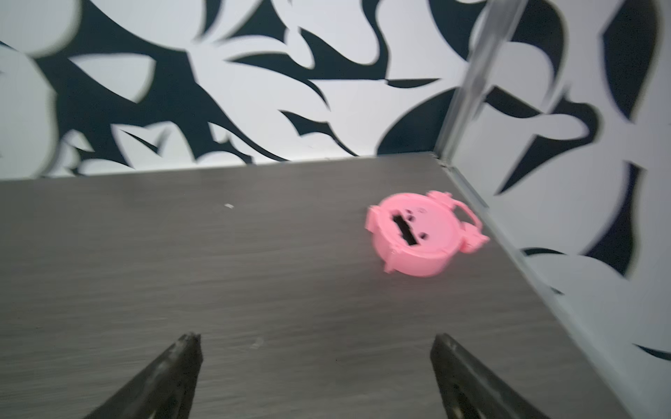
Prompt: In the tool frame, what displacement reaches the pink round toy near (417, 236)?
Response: 107 mm right / 65 mm down / 179 mm forward.

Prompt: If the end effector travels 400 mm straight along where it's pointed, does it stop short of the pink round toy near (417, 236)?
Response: Nope.

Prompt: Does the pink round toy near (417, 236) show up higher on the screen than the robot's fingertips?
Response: Yep.

